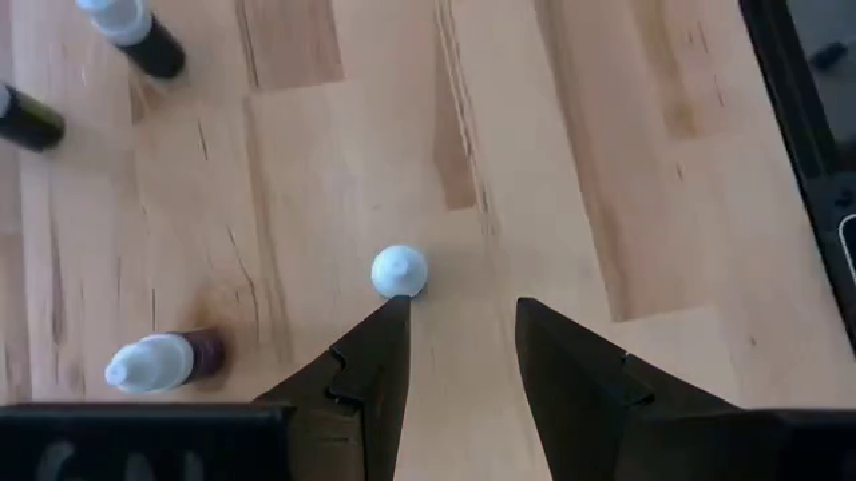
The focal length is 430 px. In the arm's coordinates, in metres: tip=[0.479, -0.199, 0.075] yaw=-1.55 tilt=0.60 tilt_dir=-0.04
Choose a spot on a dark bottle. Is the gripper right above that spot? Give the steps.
Dark bottle: at (31, 120)
Spot straight below the gripper: (451, 331)
Error right in the picture: about -0.157 m
Error up in the picture: about 0.075 m
Picture right, in the arm's axes = (cos(yaw), sin(yaw)) = (cos(-1.55), sin(-1.55)) = (0.021, -1.000)
Picture up, in the arm's axes = (-sin(yaw), cos(yaw)) = (1.000, 0.021)
Move = error right * picture right + error up * picture up = -0.157 * (0.021, -1.000) + 0.075 * (1.000, 0.021) = (0.072, 0.159) m
Target = tip + move = (0.479, -0.199) + (0.072, 0.159) = (0.551, -0.040) m
Length of the move = sqrt(0.072^2 + 0.159^2) = 0.175 m
Lined up (within 0.02 m)? 0.175 >= 0.02, so no
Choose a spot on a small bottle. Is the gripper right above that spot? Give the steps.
Small bottle: at (177, 358)
Spot straight below the gripper: (451, 331)
Error right in the picture: about -0.087 m
Error up in the picture: about -0.010 m
Picture right, in the arm's axes = (cos(yaw), sin(yaw)) = (cos(-1.55), sin(-1.55)) = (0.021, -1.000)
Picture up, in the arm's axes = (-sin(yaw), cos(yaw)) = (1.000, 0.021)
Move = error right * picture right + error up * picture up = -0.087 * (0.021, -1.000) + (-0.010) * (1.000, 0.021) = (-0.012, 0.087) m
Target = tip + move = (0.479, -0.199) + (-0.012, 0.087) = (0.467, -0.112) m
Length of the move = sqrt((-0.012)^2 + 0.087^2) = 0.088 m
Lined up (within 0.02 m)? 0.088 >= 0.02, so no
